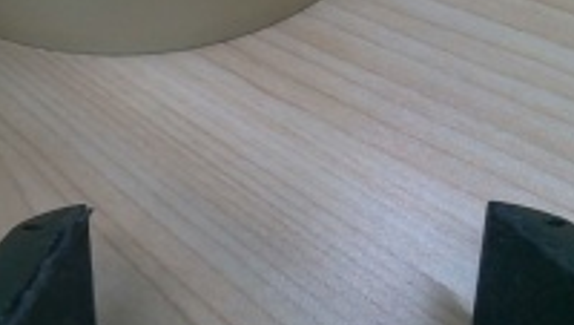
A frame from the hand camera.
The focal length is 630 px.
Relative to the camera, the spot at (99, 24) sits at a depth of 12.9 centimetres.
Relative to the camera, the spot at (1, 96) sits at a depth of 12.9 centimetres.
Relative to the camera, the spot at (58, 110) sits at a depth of 12.8 centimetres.
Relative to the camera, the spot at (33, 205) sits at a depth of 11.5 centimetres.
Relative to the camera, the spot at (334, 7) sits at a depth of 14.9 centimetres.
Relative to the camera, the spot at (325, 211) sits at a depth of 11.9 centimetres.
